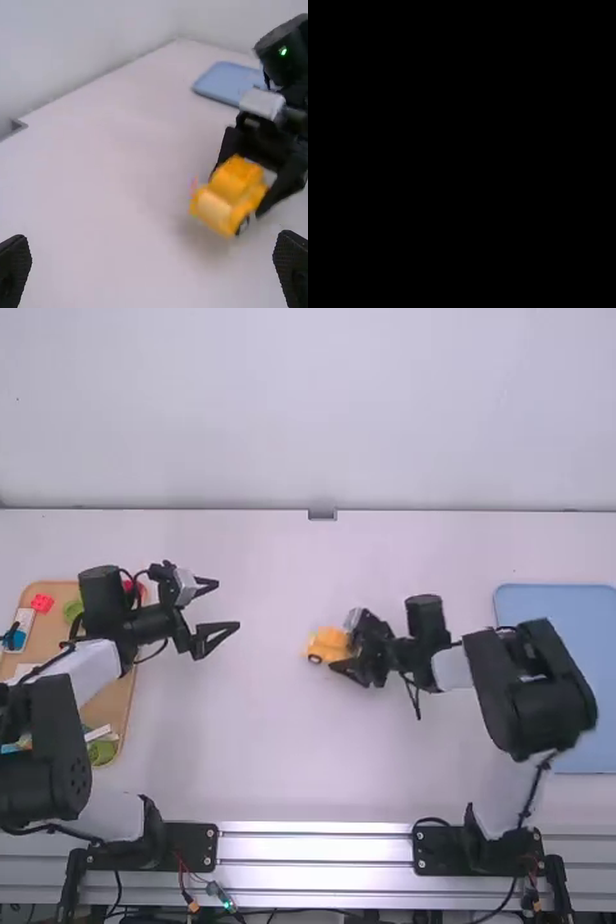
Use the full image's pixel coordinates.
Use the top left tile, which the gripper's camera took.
Prompt: length the taxi at (230, 191) please
Answer in centimetres.
Response: 8.4

Prompt: What depth does the camera see the taxi at (230, 191) at? Answer in centimetres.
Response: 25.5

Prompt: Is the taxi at (230, 191) more than 2 centimetres wide, edge to edge? Answer yes or no.
Response: yes

